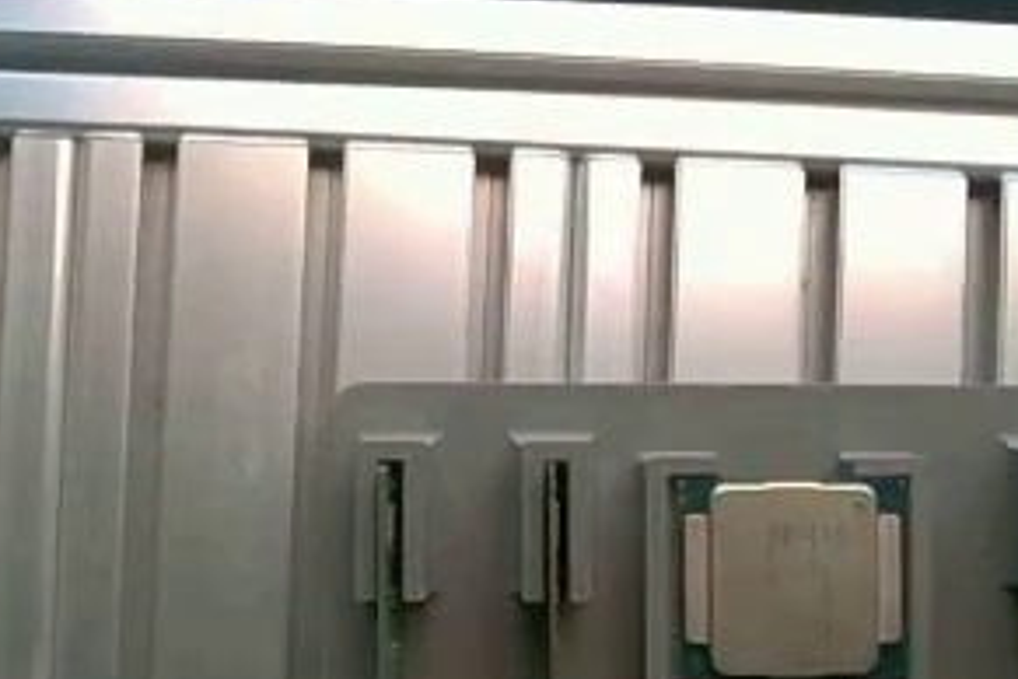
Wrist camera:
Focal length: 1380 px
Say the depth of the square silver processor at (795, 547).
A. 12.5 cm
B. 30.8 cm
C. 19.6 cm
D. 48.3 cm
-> B
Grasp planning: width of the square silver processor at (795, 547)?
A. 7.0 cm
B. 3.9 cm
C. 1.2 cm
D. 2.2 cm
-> B
